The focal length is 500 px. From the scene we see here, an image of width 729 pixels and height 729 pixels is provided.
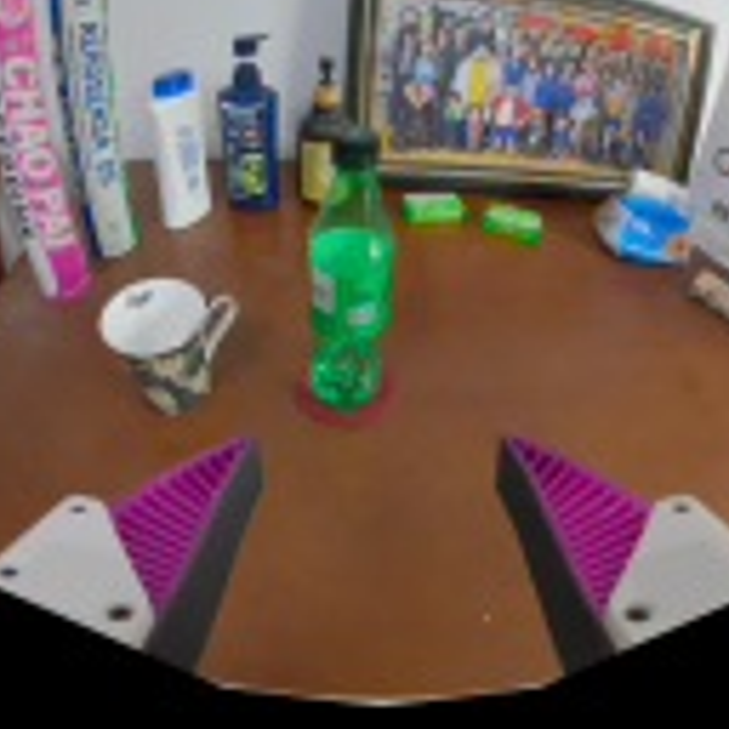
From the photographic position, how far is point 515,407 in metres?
0.463

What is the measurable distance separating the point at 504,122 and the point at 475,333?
14.30 inches

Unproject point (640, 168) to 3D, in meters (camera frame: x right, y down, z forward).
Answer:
(0.479, -0.316, 0.713)

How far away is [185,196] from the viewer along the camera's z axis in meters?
0.602

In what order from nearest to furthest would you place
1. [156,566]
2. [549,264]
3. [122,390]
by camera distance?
[156,566] → [122,390] → [549,264]

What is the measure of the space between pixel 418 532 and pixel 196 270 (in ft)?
1.301

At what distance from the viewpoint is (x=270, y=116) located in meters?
0.569

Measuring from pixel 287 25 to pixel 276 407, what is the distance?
0.563 meters

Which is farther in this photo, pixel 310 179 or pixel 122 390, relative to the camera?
pixel 310 179

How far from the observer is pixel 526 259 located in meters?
0.624

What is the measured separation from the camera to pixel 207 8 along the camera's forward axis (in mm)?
583

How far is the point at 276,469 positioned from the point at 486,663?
0.757ft

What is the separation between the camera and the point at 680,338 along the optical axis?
0.528 m

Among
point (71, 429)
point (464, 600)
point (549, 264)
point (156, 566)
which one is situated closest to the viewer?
point (156, 566)

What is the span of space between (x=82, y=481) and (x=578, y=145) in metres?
0.802

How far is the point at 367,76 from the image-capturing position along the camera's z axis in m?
0.616

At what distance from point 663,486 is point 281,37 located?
77.1cm

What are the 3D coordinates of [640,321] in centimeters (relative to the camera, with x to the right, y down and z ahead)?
(33.9, -3.8, 54.8)

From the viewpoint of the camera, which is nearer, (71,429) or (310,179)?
(71,429)

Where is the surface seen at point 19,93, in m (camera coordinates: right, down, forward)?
(-0.334, -0.230, 0.332)

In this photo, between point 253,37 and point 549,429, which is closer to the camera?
point 549,429

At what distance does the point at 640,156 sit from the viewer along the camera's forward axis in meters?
0.700

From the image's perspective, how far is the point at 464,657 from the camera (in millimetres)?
305
